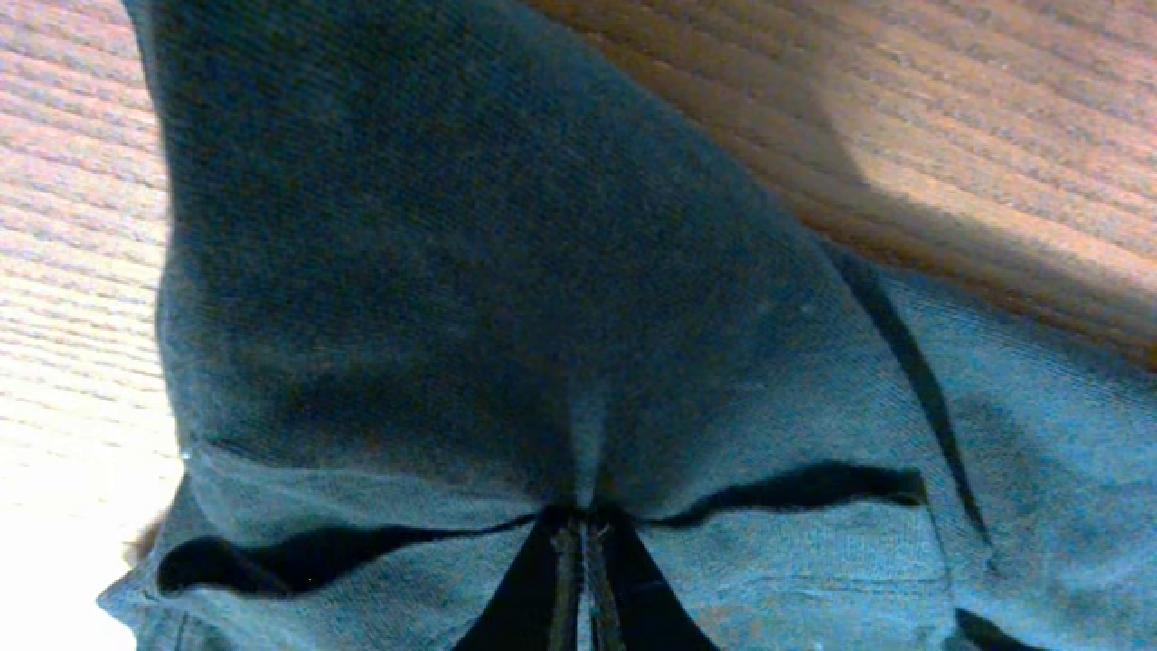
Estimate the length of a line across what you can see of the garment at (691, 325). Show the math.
Real size ≈ 13.7 cm
Edges: (157, 323), (1043, 327)
Apparent size = √((1043 − 157)² + (327 − 323)²) = 886 px
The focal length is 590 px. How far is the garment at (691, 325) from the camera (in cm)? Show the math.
Depth = focal length × real size / apparent size = 590 × 13.7 / 886 = 9.1 cm
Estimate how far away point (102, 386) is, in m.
0.107
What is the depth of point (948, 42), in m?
0.076
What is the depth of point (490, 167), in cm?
7.7
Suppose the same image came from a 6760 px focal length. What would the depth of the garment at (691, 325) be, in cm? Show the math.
Depth = focal length × real size / apparent size = 6760 × 13.7 / 886 = 104.5 cm
